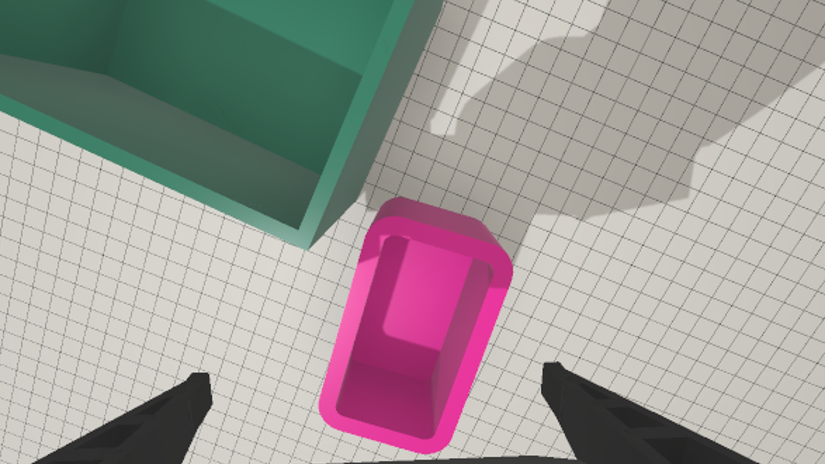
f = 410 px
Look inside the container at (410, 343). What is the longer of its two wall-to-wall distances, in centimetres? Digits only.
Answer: 9
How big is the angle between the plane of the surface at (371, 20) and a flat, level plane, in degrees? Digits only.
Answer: 0
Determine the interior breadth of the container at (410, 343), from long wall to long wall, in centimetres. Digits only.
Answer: 5
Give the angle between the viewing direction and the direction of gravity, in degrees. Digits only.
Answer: 13
